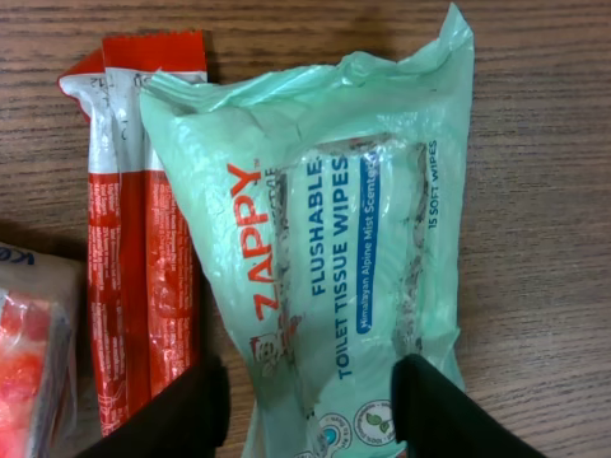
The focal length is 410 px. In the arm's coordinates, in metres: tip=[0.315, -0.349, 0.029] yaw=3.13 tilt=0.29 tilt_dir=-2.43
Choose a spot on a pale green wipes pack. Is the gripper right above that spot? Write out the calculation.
Pale green wipes pack: at (312, 153)
Going straight down, the gripper lands at: (306, 363)
Gap right in the image ≈ 0.001 m
Gap up in the image ≈ 0.050 m
Image right, in the arm's axes = (cos(yaw), sin(yaw)) = (cos(3.13), sin(3.13)) = (-1.000, 0.012)
Image up, in the arm's axes = (-sin(yaw), cos(yaw)) = (-0.012, -1.000)
Move = gap right * image right + gap up * image up = 0.001 * (-1.000, 0.012) + 0.050 * (-0.012, -1.000) = (-0.002, -0.050) m
New position = tip + move = (0.315, -0.349) + (-0.002, -0.050) = (0.313, -0.399) m
Distance to move = sqrt((-0.002)^2 + (-0.050)^2) = 0.050 m
Lined up (within 0.02 m)? 0.050 >= 0.02, so no
